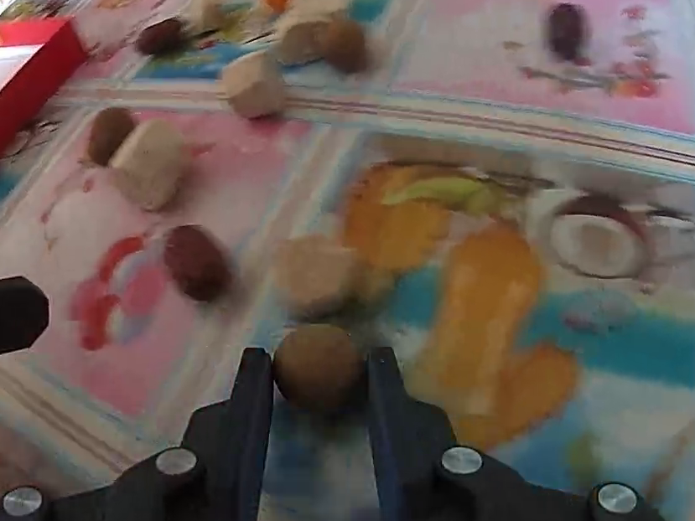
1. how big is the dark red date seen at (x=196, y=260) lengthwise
2.6 centimeters
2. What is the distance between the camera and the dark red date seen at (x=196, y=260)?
14.7 centimeters
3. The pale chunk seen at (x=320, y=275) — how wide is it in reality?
2.3 centimeters
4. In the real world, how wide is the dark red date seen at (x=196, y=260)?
1.8 centimeters
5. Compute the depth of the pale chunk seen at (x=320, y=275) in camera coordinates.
13.6 centimeters
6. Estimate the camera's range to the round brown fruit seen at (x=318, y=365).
11.5 centimeters
